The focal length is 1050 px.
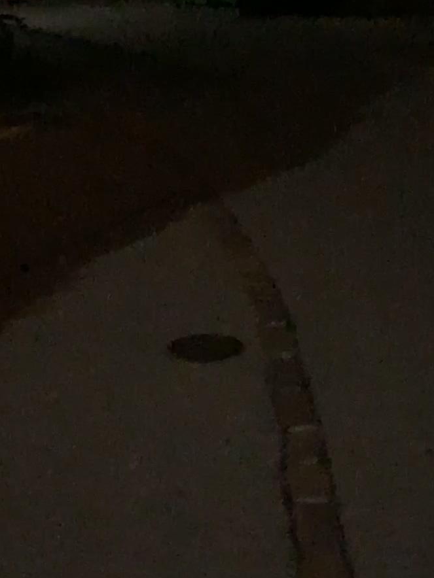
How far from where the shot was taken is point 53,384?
3.54 m

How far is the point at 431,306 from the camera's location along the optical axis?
410 centimetres

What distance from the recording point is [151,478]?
294 cm

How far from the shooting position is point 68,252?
4.97m

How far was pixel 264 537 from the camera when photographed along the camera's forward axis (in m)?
2.65

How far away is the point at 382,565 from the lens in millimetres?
2506

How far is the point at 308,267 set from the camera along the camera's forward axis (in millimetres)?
4657

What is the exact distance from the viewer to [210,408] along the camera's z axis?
132 inches

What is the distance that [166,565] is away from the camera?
253 centimetres
